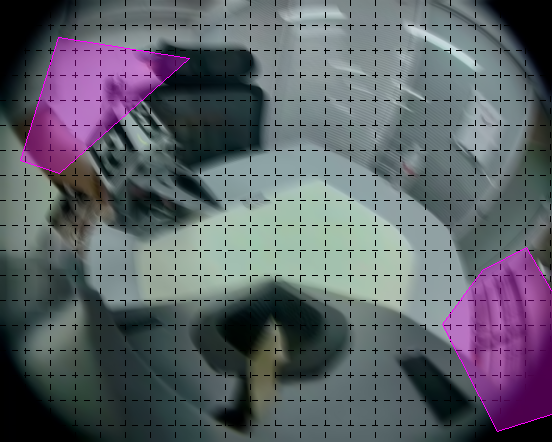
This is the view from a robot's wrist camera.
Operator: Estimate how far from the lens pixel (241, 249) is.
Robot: 14 cm
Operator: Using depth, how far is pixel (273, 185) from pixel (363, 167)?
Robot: 55 cm
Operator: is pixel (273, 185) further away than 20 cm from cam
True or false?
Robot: true
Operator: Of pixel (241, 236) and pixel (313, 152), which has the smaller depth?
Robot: pixel (241, 236)
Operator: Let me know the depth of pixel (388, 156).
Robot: 78 cm
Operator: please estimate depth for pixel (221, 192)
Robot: 27 cm
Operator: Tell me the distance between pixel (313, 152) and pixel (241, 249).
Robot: 59 cm
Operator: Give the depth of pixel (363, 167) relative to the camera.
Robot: 58 cm
